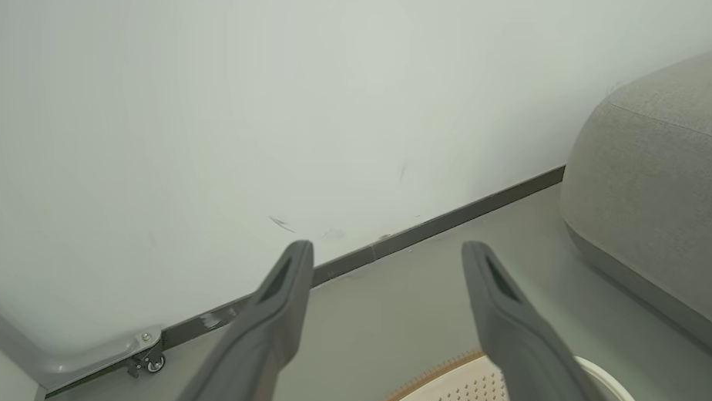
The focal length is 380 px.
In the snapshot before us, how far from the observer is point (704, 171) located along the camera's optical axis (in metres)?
0.41

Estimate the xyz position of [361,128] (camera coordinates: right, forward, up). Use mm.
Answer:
(11, 738, 139)

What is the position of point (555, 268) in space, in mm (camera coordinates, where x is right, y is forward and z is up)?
(422, 743, -143)

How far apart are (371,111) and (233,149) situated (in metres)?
0.26

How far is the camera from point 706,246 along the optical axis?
42.0 centimetres

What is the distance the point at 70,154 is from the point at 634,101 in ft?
2.83

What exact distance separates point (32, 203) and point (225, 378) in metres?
0.74

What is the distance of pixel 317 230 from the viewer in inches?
31.96

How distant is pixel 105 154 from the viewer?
0.63 meters

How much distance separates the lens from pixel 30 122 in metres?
0.58

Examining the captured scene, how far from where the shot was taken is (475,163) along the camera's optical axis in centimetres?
86.3

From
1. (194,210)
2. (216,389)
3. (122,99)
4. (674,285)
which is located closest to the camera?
(216,389)

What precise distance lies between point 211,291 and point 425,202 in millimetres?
505

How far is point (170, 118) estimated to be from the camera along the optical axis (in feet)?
2.08

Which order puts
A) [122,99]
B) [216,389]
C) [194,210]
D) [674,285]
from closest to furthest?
[216,389]
[674,285]
[122,99]
[194,210]

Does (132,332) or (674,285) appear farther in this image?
(132,332)

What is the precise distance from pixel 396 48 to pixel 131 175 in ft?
1.65

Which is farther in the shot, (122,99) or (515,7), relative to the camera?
(515,7)

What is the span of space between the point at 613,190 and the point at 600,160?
0.171ft

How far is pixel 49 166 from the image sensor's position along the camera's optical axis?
0.61 meters

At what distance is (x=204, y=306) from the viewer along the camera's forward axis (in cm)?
80.9

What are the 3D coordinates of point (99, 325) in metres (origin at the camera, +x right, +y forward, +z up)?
(-0.499, 0.752, -0.245)

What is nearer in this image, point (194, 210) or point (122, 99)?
point (122, 99)
